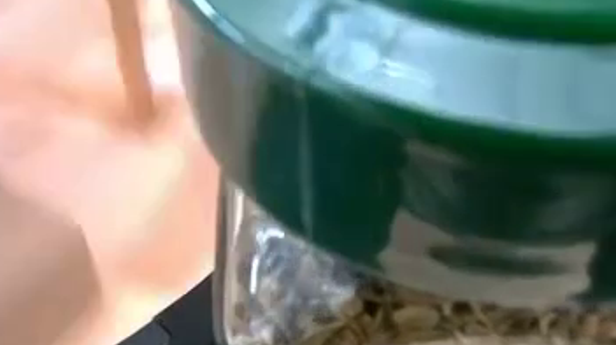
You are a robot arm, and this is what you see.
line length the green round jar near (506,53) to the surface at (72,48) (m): 0.492
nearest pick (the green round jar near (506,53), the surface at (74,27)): green round jar near (506,53)
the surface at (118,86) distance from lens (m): 0.434
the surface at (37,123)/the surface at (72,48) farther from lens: surface at (72,48)
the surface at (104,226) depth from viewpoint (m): 0.318
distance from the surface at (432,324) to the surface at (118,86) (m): 0.419
